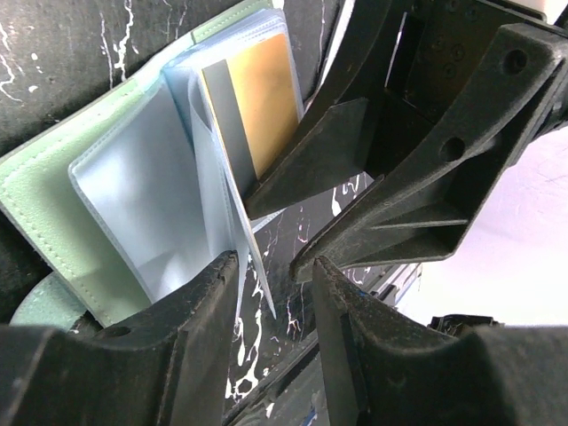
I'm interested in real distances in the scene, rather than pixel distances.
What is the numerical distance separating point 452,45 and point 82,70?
142mm

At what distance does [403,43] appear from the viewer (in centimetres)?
17.5

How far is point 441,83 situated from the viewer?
0.167m

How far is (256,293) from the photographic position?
0.798ft

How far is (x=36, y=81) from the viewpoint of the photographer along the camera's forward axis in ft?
0.374

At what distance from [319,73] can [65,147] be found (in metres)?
0.192

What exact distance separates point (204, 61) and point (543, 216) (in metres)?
0.640

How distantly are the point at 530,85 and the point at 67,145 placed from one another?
148 mm

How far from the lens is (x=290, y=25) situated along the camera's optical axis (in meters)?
0.226

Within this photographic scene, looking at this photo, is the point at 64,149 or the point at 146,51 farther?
the point at 146,51

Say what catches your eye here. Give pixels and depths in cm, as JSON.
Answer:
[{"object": "sage-green card holder", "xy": [26, 191], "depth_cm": 10.7}]

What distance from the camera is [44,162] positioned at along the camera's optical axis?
0.110 metres

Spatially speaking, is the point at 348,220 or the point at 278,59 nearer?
the point at 348,220

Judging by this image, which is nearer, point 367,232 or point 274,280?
point 367,232

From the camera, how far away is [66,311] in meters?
0.132

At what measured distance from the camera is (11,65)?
0.108 metres

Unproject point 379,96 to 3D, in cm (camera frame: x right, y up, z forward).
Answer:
(4.6, 5.7, 18.7)

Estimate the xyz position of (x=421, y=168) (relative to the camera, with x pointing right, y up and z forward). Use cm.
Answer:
(5.1, 1.7, 14.5)
